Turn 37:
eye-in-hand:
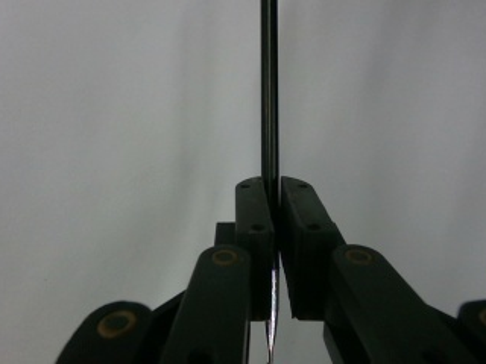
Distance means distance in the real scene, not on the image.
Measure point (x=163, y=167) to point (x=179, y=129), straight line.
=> 0.019m or so.
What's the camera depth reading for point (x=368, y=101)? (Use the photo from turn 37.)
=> Its depth is about 0.166m.
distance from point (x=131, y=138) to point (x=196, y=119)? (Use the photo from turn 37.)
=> Close to 0.031m.
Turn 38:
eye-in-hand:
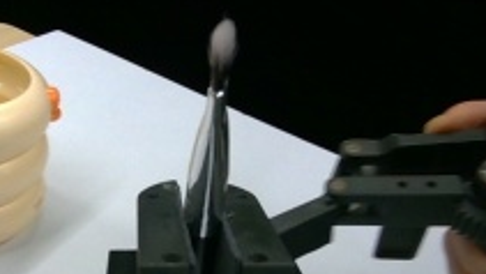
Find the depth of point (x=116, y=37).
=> Around 1.177m.
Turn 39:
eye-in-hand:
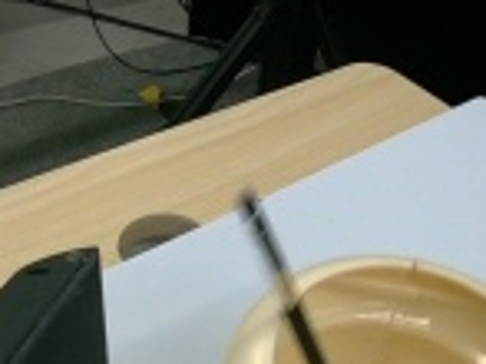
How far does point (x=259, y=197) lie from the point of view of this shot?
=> Roughly 0.419m.
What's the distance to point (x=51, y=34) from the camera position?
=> Looks like 1.854m.
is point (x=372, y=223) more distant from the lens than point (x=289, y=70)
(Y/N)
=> N.
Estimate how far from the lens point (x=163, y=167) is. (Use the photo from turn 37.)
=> 0.151m, roughly.
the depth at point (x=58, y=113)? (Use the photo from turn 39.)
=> It's roughly 1.600m from the lens.
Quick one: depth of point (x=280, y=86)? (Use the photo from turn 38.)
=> The depth is 1.046m.
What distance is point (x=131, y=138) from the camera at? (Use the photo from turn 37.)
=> 0.151m from the camera.
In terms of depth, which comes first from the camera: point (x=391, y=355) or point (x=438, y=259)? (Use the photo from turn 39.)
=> Point (x=391, y=355).
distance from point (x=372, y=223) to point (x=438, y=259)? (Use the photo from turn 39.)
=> My estimate is 0.040m.
